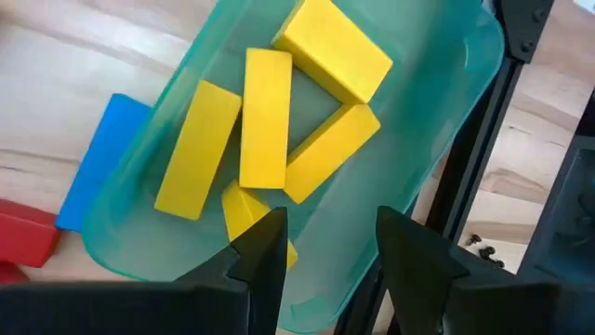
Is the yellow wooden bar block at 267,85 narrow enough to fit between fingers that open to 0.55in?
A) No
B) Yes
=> A
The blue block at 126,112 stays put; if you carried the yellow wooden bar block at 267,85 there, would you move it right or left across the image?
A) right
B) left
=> B
